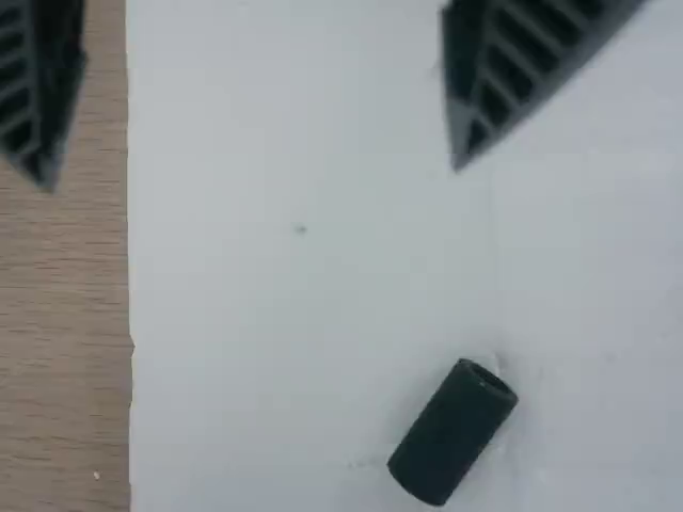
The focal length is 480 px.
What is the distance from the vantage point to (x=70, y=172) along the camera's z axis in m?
0.248

